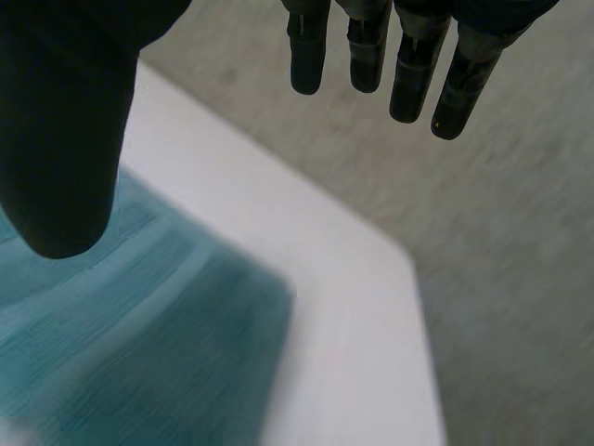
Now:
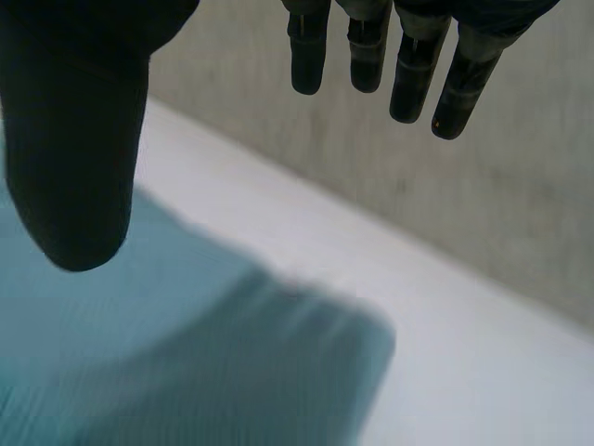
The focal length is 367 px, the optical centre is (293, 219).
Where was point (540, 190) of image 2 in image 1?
[344, 91]
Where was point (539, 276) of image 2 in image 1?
[338, 171]
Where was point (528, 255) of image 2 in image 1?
[331, 151]
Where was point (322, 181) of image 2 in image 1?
[154, 61]
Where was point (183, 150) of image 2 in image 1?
out of view
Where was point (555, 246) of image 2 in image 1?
[352, 145]
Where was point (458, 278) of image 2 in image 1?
[267, 166]
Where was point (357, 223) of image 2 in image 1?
[179, 105]
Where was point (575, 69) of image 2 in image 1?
out of view
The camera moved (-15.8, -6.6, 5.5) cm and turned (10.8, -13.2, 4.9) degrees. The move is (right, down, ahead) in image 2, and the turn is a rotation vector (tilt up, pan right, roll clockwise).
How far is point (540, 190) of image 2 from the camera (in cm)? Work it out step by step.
Same point in image 1: (344, 91)
Lens distortion: small
Corrected for the turn = (344, 91) rotated by (-10.8, 13.2, -4.9) degrees = (421, 152)
Disparity in x = 421 − 540 = -119 px
Pixels from centre = 421 − 293 = 128 px
Depth = (focal length × move right − pixels from centre × move ahead) / disparity = (367 × (-15.8) − 128 × 5.5) / (-119) = (-5798.6 − 704) / (-119) = -6502.6 / (-119) = 54.6 cm
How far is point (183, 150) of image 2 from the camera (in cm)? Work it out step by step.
Same point in image 1: out of view, so can't triangulate
Depth ≈ 61.0 cm
